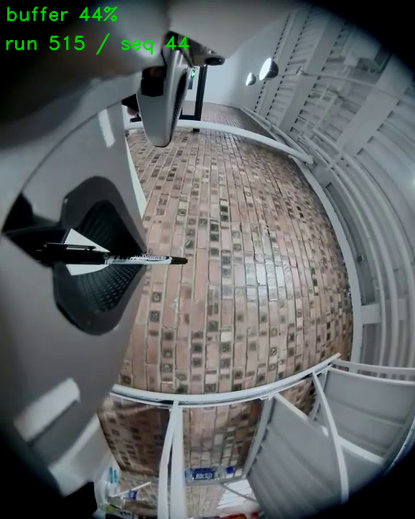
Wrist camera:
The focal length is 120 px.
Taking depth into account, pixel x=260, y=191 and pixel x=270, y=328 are 35.4 inches apart.
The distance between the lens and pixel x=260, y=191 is 31.8 inches.
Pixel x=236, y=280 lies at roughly 22.1 inches from the camera.
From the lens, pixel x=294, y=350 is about 19.2 inches away.
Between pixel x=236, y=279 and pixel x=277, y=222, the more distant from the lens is pixel x=277, y=222.
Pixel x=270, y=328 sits 20.1 inches from the camera.
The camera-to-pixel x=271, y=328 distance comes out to 20.1 inches.
